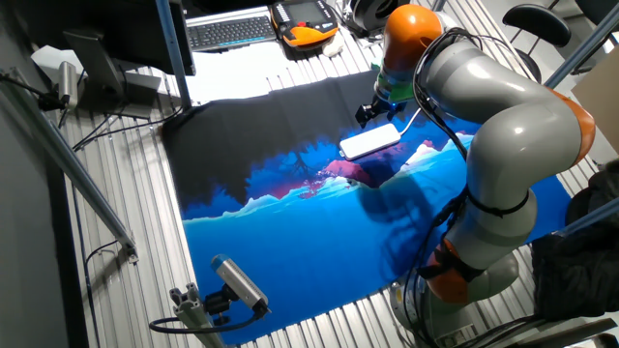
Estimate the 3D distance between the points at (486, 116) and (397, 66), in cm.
27.9
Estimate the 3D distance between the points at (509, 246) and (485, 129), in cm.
27.1
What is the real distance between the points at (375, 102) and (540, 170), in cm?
57.7
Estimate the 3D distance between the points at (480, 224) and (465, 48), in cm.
34.7
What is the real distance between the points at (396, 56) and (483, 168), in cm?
39.1
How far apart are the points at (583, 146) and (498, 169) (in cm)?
14.7
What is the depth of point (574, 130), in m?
0.710
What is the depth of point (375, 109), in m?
1.249
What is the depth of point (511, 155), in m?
0.700
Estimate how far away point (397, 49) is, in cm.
99.4
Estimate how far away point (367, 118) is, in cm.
127.7
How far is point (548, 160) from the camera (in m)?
0.706
